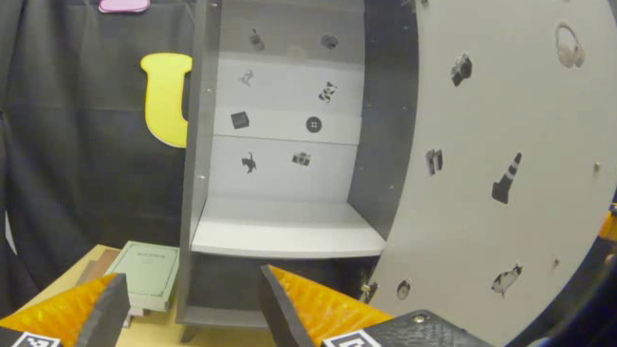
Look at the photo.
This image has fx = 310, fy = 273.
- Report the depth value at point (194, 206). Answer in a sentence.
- The estimated depth of point (194, 206) from the camera is 473 millimetres.
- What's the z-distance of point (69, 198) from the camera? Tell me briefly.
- Judging by eye, point (69, 198) is 825 millimetres from the camera.
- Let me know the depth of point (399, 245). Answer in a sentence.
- From where the picture was taken, point (399, 245) is about 508 millimetres away.
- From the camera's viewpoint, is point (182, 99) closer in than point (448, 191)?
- No
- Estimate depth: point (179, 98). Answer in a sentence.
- Relative to the camera, point (179, 98) sits at a depth of 846 millimetres.
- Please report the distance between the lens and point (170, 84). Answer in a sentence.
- In this image, the depth of point (170, 84) is roughly 829 millimetres.
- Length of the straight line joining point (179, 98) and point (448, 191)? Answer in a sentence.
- The vector from point (179, 98) to point (448, 191) has a length of 798 millimetres.
